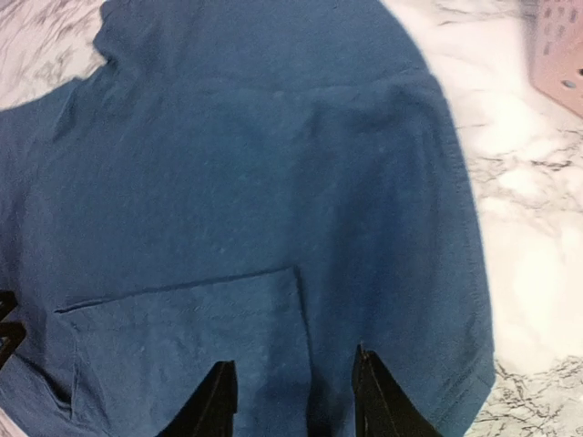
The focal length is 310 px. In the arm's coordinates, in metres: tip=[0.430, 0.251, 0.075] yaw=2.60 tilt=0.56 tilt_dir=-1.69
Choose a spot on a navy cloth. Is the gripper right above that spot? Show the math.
Navy cloth: at (246, 195)
Where the gripper would land: (315, 324)
Offset right in the image: about -0.037 m
Offset up in the image: about 0.067 m
Image right, in the arm's axes = (cos(yaw), sin(yaw)) = (cos(2.60), sin(2.60)) = (-0.857, 0.516)
Image up, in the arm's axes = (-sin(yaw), cos(yaw)) = (-0.516, -0.857)
Move = offset right * image right + offset up * image up = -0.037 * (-0.857, 0.516) + 0.067 * (-0.516, -0.857) = (-0.003, -0.077) m
Target = tip + move = (0.430, 0.251) + (-0.003, -0.077) = (0.427, 0.174) m
Distance to move = sqrt((-0.003)^2 + (-0.077)^2) = 0.077 m
Lined up (within 0.02 m)? 0.077 >= 0.02, so no
